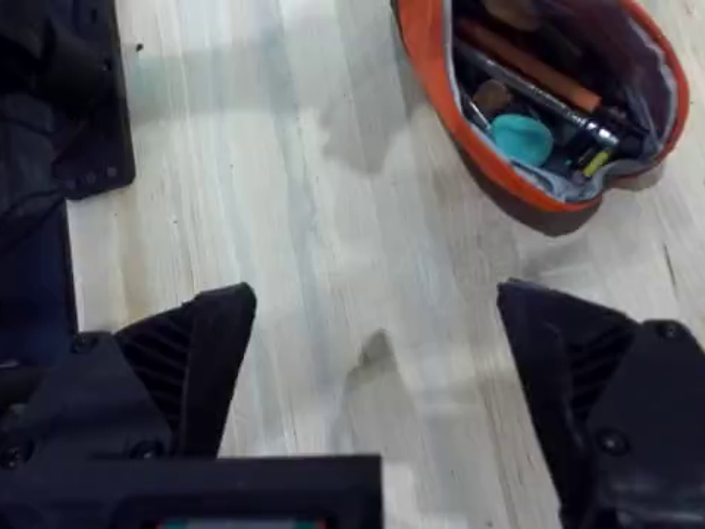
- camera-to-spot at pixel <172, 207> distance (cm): 44.5
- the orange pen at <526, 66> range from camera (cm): 33.2
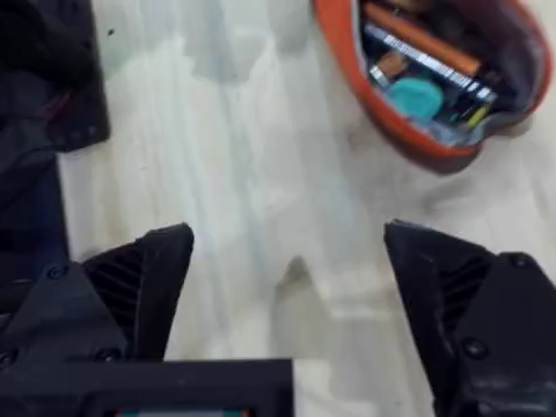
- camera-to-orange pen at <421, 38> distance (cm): 32.3
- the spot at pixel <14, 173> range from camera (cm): 161.1
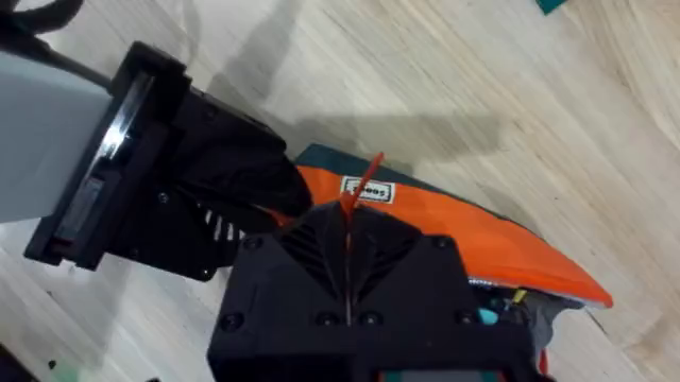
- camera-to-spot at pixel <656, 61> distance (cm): 30.2
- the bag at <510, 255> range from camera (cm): 22.6
